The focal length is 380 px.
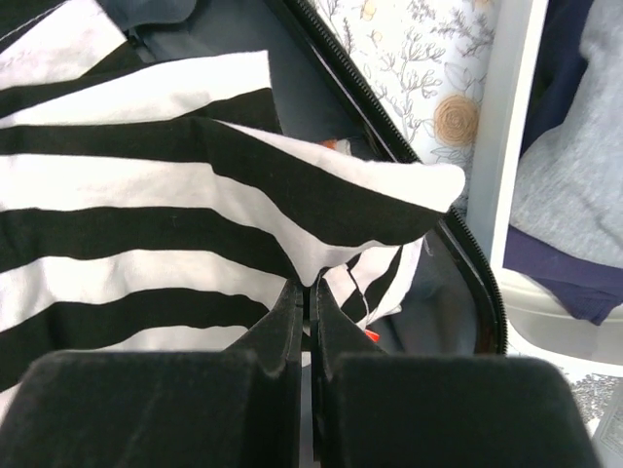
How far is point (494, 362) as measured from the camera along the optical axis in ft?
0.110

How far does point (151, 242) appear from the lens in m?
0.147

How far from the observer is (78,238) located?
140mm

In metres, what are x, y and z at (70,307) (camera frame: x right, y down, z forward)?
(-0.091, 0.026, 0.143)

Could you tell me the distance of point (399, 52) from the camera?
0.940 ft

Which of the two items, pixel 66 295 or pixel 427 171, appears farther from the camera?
pixel 66 295

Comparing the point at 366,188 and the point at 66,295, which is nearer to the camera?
the point at 366,188

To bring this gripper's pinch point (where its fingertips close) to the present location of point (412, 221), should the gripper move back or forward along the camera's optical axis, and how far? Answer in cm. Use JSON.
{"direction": "back", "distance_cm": 3.2}

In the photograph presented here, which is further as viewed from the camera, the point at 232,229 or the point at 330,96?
the point at 330,96

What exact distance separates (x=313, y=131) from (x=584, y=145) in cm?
14.3

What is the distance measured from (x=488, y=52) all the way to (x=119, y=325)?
1.026ft

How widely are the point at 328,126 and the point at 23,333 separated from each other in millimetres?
166

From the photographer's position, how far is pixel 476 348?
212mm

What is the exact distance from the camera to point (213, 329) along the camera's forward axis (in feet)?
0.530

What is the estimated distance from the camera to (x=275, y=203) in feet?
0.397

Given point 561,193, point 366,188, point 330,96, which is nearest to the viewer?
point 366,188

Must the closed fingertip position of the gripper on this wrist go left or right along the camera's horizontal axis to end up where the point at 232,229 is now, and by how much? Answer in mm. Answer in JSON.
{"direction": "left", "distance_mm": 28}

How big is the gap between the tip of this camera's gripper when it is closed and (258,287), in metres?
0.020

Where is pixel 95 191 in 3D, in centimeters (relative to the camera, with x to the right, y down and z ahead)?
(-7.8, -1.7, 13.7)

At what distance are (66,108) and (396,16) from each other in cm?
24.3

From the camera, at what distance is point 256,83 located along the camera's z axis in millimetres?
139

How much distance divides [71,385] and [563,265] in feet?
1.003

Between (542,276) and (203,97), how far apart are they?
0.263m

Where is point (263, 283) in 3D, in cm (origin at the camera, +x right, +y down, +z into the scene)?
(-1.9, 1.8, 15.0)

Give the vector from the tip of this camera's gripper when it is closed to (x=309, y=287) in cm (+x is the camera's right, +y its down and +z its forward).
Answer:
(0.0, -0.3, -2.0)

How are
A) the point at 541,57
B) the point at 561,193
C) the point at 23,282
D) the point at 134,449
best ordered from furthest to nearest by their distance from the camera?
the point at 541,57
the point at 561,193
the point at 23,282
the point at 134,449

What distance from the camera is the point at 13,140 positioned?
0.129m
